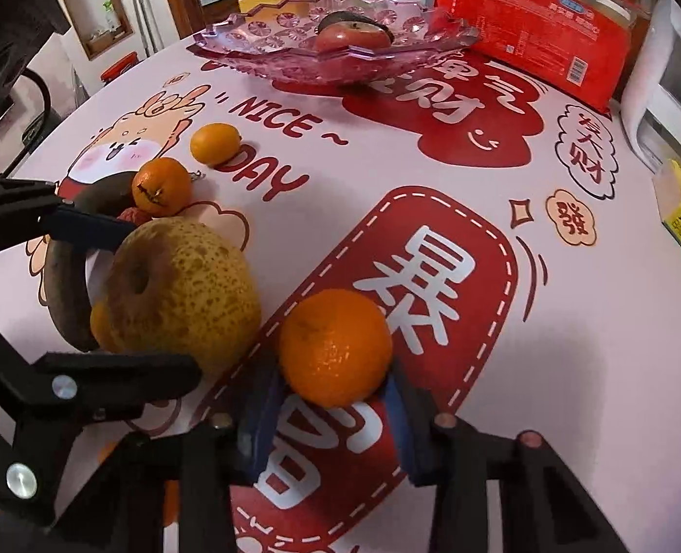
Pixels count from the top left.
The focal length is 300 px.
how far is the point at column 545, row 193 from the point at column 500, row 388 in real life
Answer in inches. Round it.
6
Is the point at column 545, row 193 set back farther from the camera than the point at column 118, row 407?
yes
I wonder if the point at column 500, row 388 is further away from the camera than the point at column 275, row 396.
yes
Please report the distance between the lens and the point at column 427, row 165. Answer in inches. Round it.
7
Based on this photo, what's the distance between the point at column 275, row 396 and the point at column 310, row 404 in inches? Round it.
1
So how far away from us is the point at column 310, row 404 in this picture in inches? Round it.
5
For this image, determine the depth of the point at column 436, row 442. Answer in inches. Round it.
3
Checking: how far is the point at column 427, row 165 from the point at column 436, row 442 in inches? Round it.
7
